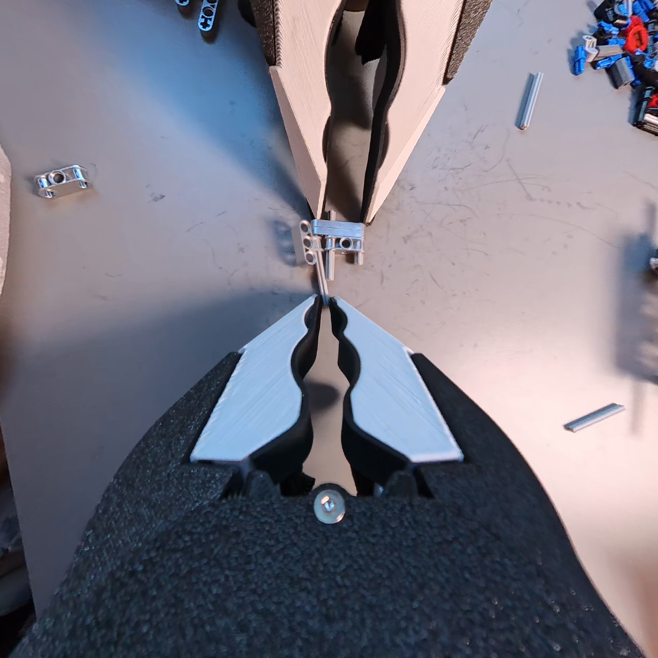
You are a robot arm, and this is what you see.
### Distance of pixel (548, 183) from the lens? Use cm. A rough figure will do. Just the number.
18

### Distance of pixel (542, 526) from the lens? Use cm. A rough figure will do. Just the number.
5

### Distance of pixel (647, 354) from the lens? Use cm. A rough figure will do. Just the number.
18

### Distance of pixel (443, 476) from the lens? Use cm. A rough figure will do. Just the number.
6

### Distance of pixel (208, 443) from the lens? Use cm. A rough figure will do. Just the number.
7

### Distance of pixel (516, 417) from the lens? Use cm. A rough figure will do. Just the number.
17

